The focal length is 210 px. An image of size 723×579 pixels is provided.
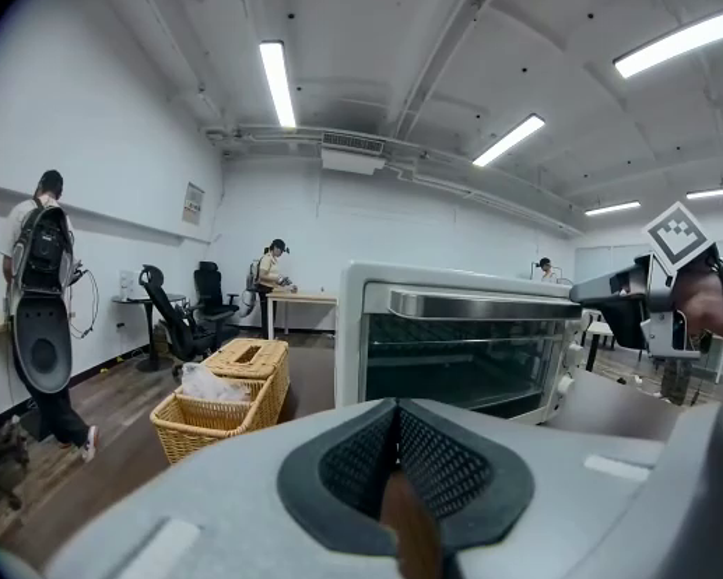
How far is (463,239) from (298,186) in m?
3.207

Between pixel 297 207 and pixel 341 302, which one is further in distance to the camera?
pixel 297 207

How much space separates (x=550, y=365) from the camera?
0.257 metres

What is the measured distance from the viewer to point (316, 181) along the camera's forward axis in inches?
138.40

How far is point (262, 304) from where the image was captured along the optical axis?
2.869m

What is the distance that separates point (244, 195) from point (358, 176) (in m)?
2.032

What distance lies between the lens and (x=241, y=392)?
26.8 cm

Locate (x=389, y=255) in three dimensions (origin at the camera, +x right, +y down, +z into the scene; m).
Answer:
(0.483, -0.608, 3.670)

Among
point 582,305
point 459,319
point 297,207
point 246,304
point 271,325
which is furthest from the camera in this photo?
point 297,207

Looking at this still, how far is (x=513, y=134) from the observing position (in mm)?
1751

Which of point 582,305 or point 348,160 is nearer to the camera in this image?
point 582,305

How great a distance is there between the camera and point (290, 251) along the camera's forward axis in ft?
11.549

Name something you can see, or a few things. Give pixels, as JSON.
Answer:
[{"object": "backpack", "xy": [42, 244]}, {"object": "toaster oven", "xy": [466, 341]}]

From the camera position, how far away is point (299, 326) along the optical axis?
354.4 cm

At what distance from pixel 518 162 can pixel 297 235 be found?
4.477 metres

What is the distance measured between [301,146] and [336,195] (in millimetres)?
1112

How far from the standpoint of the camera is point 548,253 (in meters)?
3.966

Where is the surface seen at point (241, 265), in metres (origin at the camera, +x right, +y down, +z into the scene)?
(-2.055, -0.423, 3.450)
